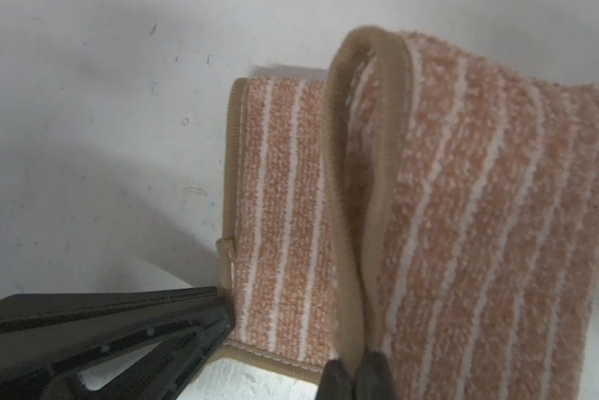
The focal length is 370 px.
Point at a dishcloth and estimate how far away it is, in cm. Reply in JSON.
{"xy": [472, 298], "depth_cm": 11.4}
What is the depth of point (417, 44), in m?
0.09
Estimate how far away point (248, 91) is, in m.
0.15
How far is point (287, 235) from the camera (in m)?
0.15
